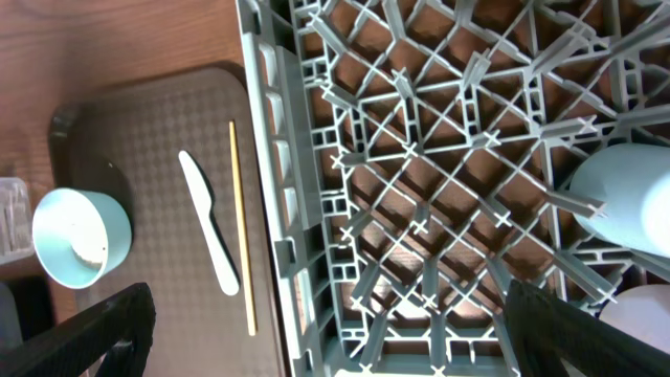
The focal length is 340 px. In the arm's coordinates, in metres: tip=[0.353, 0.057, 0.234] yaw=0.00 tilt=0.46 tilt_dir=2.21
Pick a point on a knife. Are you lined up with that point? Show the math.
Knife: pixel (201, 197)
Spot straight below the gripper: (404, 208)
Gap right in the picture: about -0.225 m
Gap up in the picture: about 0.003 m
Picture right, in the arm's axes = (cos(yaw), sin(yaw)) = (cos(0.00), sin(0.00)) = (1.000, 0.000)
Picture up, in the arm's axes = (-sin(yaw), cos(yaw)) = (0.000, 1.000)
Move = gap right * picture right + gap up * picture up = -0.225 * (1.000, 0.000) + 0.003 * (0.000, 1.000) = (-0.225, 0.003) m
New position = tip + move = (0.353, 0.057) + (-0.225, 0.003) = (0.128, 0.060) m
Distance to move = sqrt((-0.225)^2 + 0.003^2) = 0.225 m
Lined up (within 0.02 m)? 0.225 >= 0.02, so no
